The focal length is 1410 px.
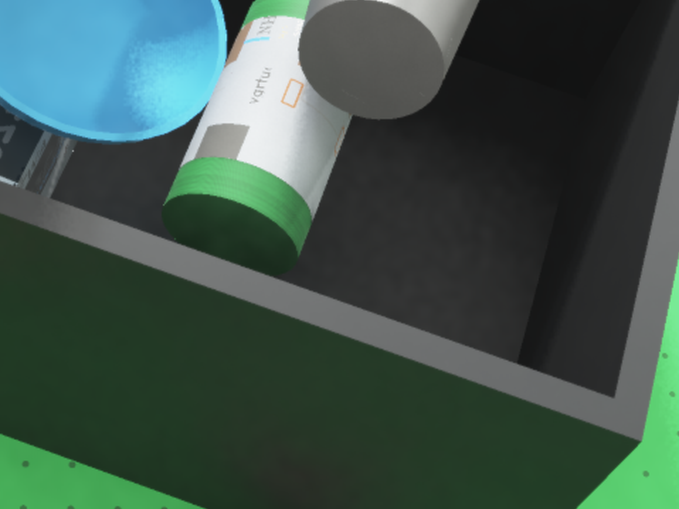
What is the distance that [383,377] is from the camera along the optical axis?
409 mm

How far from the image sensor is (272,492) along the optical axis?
0.51 metres

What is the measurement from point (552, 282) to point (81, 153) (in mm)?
206

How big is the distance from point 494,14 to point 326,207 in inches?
4.61

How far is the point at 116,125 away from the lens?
0.50 m

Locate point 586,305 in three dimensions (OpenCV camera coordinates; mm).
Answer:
(84, 17, 489)

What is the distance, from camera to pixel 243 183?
18.09 inches

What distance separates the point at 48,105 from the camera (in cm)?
49.4

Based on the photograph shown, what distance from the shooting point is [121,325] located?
1.412 feet

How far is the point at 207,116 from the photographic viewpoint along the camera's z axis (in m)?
0.48

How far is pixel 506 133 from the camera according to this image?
65.0 cm

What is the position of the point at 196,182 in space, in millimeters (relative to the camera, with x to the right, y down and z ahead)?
(-47, -24, 463)
